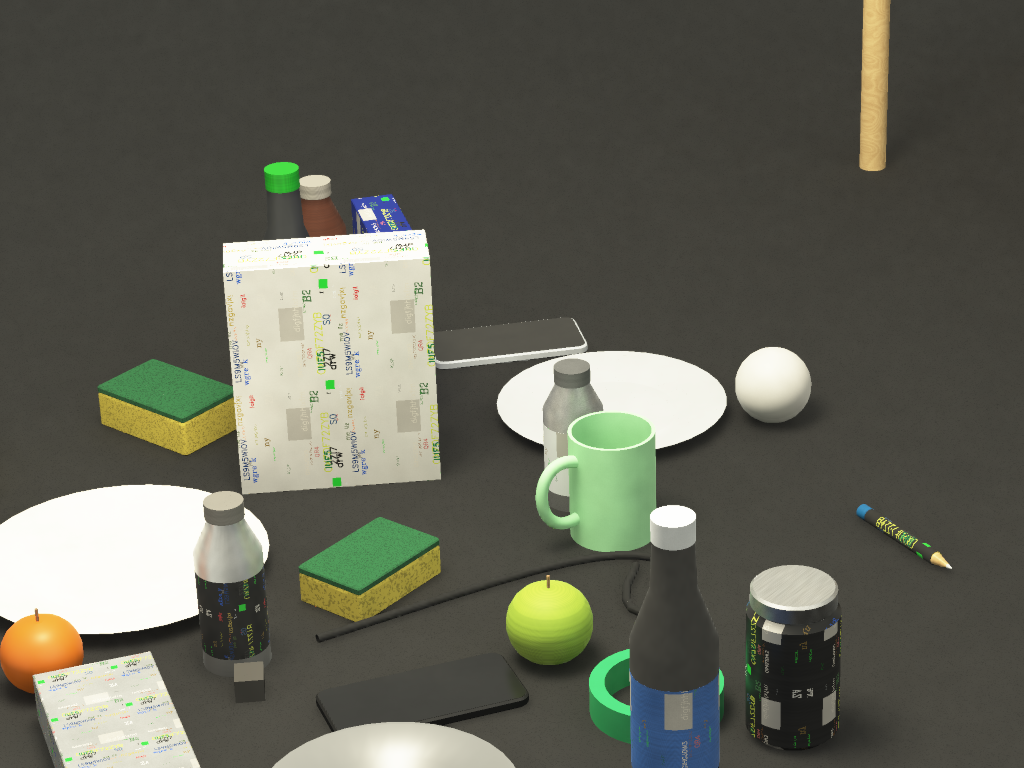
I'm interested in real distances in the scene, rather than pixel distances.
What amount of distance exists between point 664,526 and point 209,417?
28.46 inches

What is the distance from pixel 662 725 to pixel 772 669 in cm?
12.7

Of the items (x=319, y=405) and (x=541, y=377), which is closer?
(x=319, y=405)

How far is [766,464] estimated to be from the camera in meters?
2.337

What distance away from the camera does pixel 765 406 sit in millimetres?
2372

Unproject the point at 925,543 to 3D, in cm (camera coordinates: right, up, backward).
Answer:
(33.0, -12.7, -218.3)

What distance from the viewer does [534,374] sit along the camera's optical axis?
8.139ft

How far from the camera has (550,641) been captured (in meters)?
2.026

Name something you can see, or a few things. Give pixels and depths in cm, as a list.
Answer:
- block (249, 682): 202.0 cm
- marker (901, 536): 219.8 cm

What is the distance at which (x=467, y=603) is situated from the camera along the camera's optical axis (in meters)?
2.145

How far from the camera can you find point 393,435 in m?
2.308

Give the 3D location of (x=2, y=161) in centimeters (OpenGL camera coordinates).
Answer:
(-56.7, 24.7, -304.2)

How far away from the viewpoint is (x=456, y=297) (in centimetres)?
267.0

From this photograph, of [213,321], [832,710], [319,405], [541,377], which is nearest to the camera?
[832,710]

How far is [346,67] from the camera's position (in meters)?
3.284

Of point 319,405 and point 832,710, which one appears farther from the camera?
point 319,405

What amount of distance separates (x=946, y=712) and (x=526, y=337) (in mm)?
711

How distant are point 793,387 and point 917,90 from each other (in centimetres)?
87.8
